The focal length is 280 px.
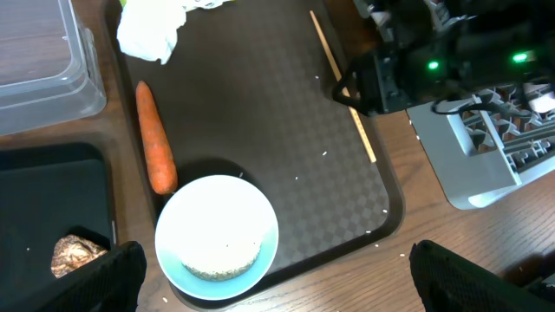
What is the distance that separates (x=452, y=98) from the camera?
23.8 cm

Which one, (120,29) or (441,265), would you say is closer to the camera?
(441,265)

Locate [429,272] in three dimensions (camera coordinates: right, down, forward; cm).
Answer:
(4.6, 3.6, 8.6)

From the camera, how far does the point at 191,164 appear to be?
334 mm

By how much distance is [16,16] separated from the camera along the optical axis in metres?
0.325

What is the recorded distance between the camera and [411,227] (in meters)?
0.383

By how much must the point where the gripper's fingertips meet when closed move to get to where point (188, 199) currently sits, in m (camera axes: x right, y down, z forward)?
(-0.093, 0.011, 0.195)

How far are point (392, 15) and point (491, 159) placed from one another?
0.681 feet

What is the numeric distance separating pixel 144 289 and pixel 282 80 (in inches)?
11.78

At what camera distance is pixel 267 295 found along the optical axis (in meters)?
0.323

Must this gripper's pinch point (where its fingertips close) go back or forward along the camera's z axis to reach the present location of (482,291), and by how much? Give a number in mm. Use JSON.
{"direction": "back", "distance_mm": 31}

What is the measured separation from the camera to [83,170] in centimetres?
30.7

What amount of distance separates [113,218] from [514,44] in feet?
1.241

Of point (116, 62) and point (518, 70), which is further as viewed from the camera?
point (116, 62)

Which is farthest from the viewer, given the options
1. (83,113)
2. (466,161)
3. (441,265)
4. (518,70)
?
(466,161)

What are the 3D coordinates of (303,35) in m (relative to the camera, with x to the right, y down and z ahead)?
(0.035, -0.175, 0.408)

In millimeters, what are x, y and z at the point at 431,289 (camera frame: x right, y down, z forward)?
(46, 40, 85)

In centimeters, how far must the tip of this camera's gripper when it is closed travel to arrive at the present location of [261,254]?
22.5

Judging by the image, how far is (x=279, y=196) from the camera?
0.348m

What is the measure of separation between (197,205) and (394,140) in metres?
0.285

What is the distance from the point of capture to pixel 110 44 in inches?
13.43

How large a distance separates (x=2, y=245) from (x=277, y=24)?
0.409 meters

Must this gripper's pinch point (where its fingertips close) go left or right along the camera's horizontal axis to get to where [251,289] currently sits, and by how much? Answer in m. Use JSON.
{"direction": "left", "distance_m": 0.030}

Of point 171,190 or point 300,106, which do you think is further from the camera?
point 300,106

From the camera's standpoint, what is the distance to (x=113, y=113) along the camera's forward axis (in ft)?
1.077

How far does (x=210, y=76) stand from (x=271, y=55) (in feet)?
0.297

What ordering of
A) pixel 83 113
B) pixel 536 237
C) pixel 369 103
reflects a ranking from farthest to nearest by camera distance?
pixel 536 237 → pixel 83 113 → pixel 369 103
